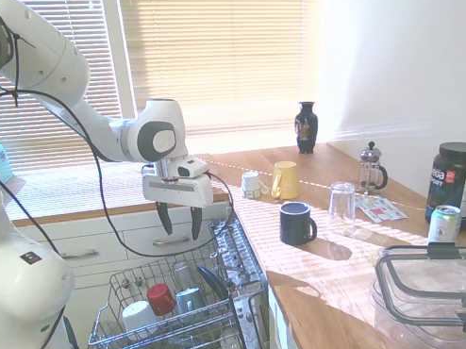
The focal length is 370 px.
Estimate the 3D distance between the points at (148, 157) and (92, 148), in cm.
13.9
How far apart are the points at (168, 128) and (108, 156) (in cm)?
14.8
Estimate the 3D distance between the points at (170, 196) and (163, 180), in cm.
4.8
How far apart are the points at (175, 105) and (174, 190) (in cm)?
20.3
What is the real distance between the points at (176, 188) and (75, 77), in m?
0.372
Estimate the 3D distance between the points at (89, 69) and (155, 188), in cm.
37.6
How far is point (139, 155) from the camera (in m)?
0.769
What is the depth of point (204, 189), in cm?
87.2
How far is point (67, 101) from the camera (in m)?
0.608
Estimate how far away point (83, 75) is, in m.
0.599
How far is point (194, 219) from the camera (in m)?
0.923
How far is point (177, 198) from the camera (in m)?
0.915
